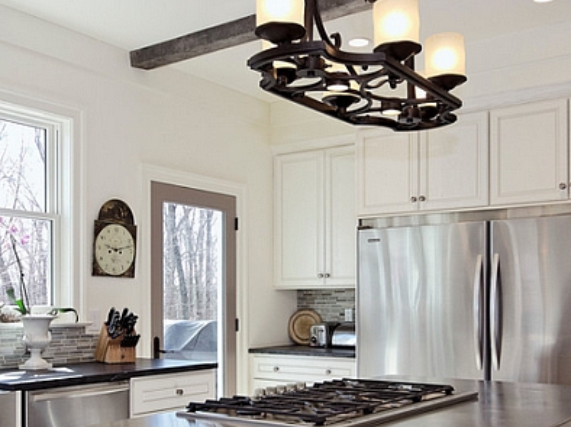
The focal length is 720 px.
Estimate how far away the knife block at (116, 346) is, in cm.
402.3
